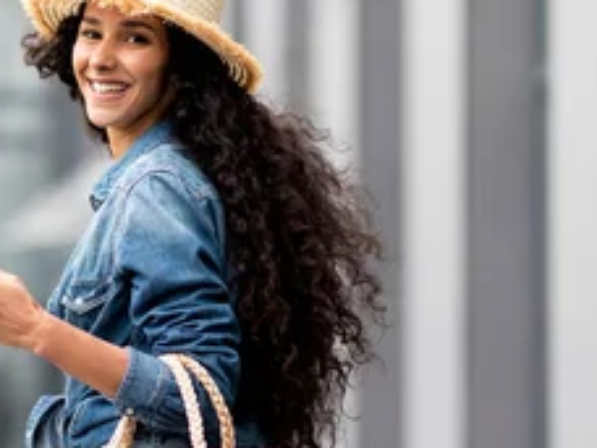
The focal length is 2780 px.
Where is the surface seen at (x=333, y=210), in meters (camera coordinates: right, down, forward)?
(0.05, -0.02, 4.08)

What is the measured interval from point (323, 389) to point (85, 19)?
25.0 inches

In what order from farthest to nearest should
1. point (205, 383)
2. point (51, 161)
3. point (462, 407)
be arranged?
1. point (51, 161)
2. point (462, 407)
3. point (205, 383)

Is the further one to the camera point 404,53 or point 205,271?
point 404,53

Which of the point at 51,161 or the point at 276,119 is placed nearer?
the point at 276,119

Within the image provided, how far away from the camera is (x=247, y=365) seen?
12.8ft

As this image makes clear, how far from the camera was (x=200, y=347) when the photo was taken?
374 cm

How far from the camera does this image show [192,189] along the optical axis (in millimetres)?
3839

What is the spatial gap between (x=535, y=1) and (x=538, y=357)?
1.46 metres

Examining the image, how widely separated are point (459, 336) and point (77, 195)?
13217 mm

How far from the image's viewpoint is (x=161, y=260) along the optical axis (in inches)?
148

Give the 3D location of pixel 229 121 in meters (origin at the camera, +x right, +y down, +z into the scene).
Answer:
(-0.10, -0.15, 3.98)

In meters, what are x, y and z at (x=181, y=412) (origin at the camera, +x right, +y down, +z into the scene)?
(-0.16, 0.25, 3.70)

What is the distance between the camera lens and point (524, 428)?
37.3 ft

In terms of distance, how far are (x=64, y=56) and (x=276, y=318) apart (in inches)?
24.8

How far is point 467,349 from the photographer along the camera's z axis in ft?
37.1

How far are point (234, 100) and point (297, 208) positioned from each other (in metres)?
0.19

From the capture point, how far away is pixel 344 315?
4.01 meters

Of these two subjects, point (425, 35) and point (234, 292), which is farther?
point (425, 35)

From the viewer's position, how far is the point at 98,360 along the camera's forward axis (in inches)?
144

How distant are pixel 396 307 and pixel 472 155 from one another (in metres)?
2.07

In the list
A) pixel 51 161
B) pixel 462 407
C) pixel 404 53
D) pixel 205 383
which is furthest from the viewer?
pixel 51 161

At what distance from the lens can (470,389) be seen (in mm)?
11302
